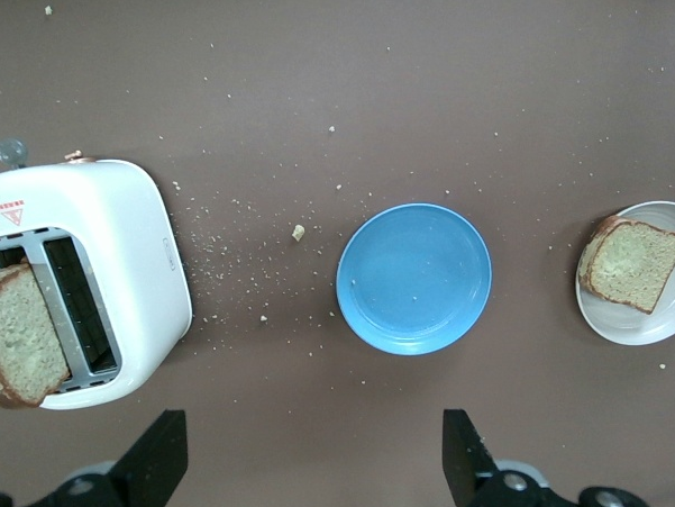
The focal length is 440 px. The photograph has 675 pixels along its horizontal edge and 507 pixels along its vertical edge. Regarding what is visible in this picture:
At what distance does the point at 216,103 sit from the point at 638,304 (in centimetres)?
59.6

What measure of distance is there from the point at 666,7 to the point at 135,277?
0.672 meters

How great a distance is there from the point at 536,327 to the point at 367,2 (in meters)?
0.469

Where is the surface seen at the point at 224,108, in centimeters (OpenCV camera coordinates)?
(-13.2, -16.9, 50.8)

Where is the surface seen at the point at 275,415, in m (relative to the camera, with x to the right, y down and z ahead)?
(-0.085, 0.223, 0.600)

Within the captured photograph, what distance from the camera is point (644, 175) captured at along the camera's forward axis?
0.559 metres

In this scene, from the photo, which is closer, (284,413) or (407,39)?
(407,39)

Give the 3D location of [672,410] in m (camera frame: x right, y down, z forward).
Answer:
(0.502, 0.236, 0.639)

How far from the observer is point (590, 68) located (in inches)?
20.65

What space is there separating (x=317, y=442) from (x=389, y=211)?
1.121 feet

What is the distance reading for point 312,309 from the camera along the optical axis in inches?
22.43

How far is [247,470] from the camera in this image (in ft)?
2.023

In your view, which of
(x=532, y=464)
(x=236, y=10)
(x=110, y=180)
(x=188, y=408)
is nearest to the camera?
(x=110, y=180)

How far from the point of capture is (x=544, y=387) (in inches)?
24.29

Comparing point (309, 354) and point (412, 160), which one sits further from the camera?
point (309, 354)

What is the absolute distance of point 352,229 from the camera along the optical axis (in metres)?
0.550

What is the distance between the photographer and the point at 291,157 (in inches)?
20.70

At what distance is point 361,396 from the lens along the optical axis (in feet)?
1.974

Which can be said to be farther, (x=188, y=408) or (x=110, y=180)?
(x=188, y=408)

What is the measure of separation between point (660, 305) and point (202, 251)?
0.622 metres

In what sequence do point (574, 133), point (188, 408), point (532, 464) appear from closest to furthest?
1. point (574, 133)
2. point (188, 408)
3. point (532, 464)

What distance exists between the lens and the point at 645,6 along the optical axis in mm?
513

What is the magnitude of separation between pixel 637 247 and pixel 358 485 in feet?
1.642
